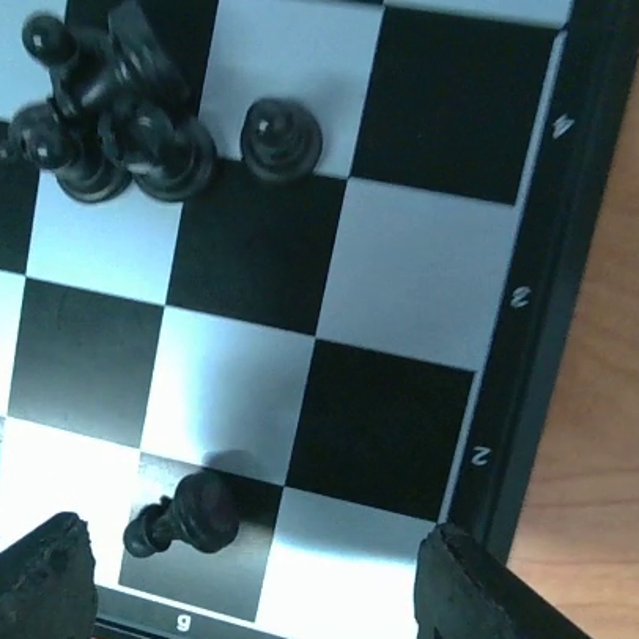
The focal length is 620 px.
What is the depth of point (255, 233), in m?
0.123
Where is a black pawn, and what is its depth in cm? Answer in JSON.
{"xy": [199, 518], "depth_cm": 11.8}
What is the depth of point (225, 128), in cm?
12.1
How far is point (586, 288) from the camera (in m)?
0.129
